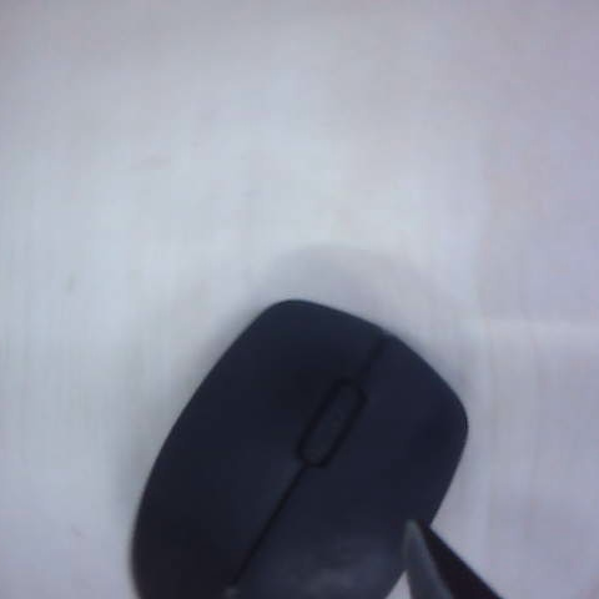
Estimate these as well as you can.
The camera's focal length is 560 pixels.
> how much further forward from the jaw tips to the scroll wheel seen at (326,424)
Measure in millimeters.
Around 28 millimeters
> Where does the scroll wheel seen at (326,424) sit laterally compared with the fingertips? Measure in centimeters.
Right by 2.7 centimeters
